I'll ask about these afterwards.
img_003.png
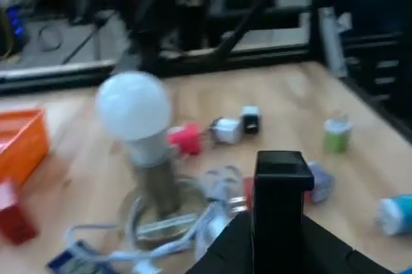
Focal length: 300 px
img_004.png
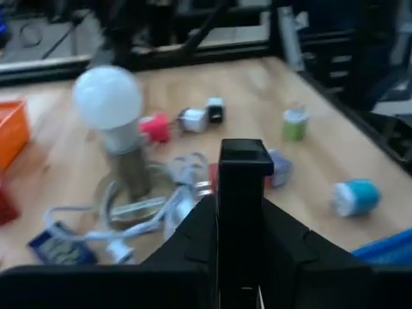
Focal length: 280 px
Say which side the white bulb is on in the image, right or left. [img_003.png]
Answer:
left
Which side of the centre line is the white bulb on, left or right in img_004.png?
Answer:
left
